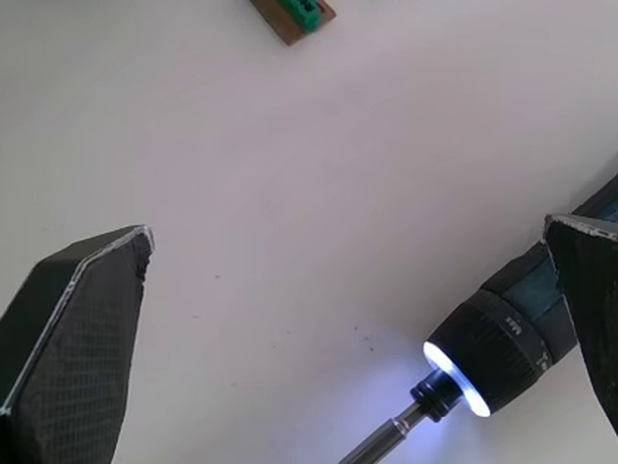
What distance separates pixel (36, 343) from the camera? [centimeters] About 6.4 cm
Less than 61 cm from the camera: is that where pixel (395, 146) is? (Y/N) Y
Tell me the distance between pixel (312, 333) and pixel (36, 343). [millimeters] About 189 mm
